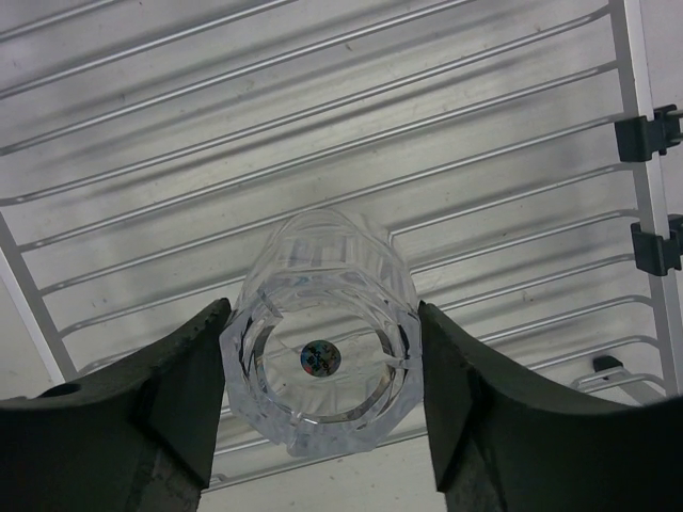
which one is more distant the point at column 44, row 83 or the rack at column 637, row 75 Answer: The point at column 44, row 83
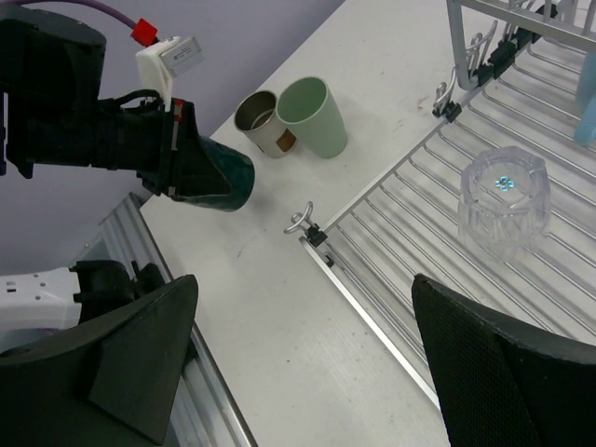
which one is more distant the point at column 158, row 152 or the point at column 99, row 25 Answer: The point at column 99, row 25
